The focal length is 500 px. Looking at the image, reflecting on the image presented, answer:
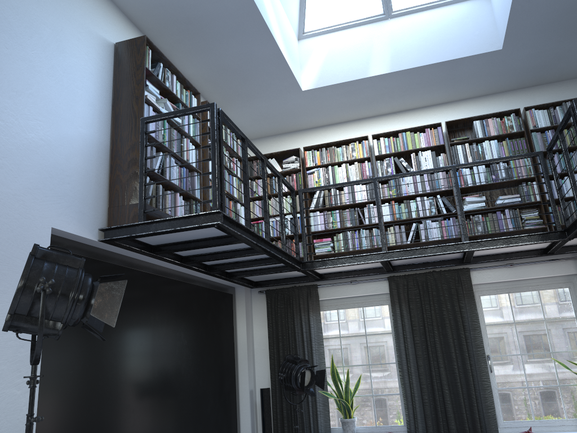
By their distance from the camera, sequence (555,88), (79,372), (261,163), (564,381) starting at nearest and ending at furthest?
(79,372)
(261,163)
(564,381)
(555,88)

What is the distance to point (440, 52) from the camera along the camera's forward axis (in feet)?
18.2

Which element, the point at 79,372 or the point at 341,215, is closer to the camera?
the point at 79,372

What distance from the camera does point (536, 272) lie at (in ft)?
18.4

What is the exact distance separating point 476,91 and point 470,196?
54.9 inches

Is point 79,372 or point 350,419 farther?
point 350,419

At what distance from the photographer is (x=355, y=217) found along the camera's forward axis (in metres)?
6.10

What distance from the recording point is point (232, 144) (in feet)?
19.2

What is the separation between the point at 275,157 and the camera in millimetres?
6774

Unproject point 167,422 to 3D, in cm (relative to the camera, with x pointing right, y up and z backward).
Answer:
(-105, -195, -432)

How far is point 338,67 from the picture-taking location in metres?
5.86

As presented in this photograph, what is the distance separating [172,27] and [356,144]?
276 centimetres

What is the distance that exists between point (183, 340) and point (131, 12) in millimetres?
3053

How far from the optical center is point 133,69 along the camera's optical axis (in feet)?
13.3

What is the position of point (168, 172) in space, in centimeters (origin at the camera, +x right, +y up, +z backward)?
(-101, 20, -420)

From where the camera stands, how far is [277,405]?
19.3ft

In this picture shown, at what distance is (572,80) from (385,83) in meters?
2.34

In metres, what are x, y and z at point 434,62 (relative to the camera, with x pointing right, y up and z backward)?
(1.62, 1.49, -5.54)

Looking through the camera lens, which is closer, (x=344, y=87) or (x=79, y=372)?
(x=79, y=372)

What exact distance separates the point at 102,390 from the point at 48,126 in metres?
1.89

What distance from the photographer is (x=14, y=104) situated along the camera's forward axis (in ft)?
9.89

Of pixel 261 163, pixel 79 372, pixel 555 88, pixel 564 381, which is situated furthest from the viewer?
pixel 555 88

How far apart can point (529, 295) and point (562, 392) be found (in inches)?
41.2
